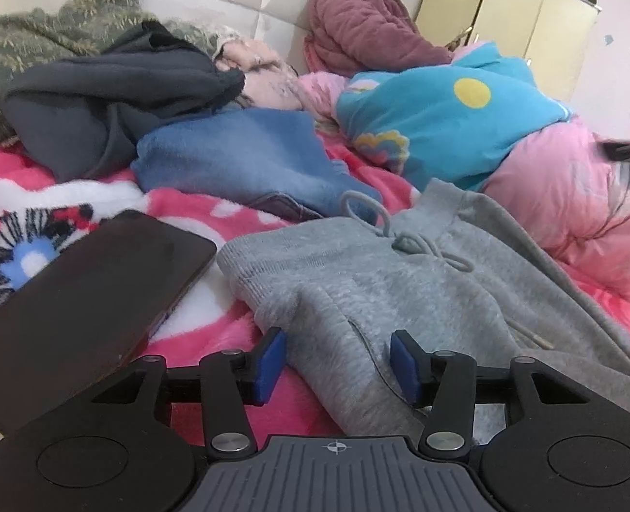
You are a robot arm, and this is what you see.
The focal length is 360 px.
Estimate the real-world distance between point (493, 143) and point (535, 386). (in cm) 43.2 cm
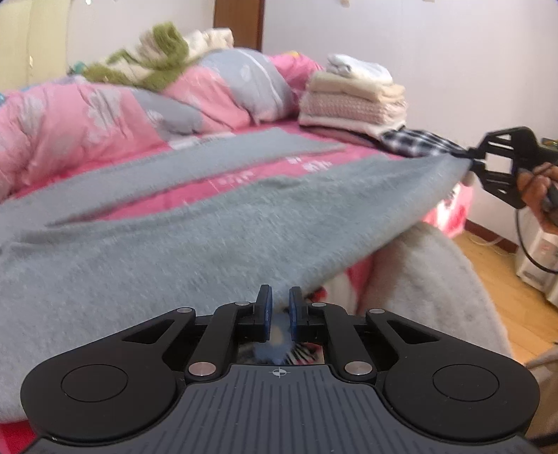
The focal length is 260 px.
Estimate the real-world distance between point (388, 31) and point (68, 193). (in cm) 182.7 cm
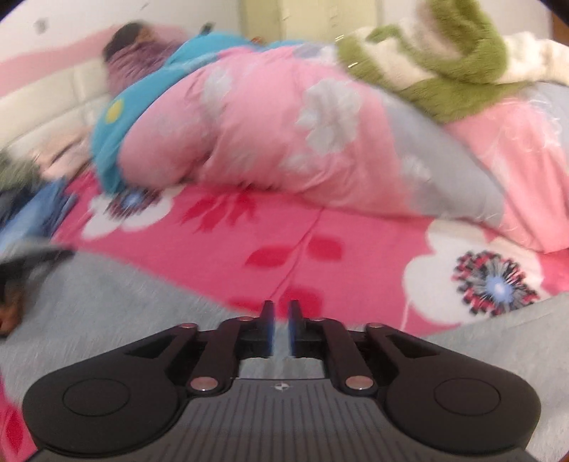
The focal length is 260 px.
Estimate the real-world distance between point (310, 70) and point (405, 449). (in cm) 42.1 cm
